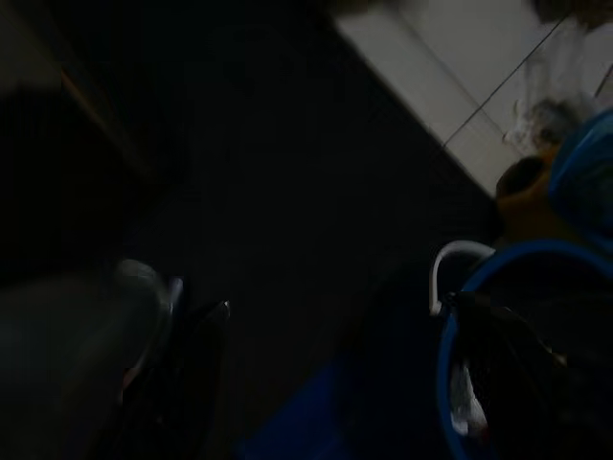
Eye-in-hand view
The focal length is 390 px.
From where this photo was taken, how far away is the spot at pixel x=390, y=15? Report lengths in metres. Roughly 0.764 metres
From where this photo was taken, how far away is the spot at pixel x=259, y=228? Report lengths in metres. Roughly 0.660 metres
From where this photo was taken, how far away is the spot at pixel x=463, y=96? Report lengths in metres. Roughly 0.778 metres
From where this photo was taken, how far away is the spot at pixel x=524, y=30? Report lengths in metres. Roughly 0.825 metres
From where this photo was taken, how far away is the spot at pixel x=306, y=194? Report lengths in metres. Roughly 0.685 metres
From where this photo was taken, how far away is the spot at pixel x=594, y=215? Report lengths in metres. Roughly 0.547 metres
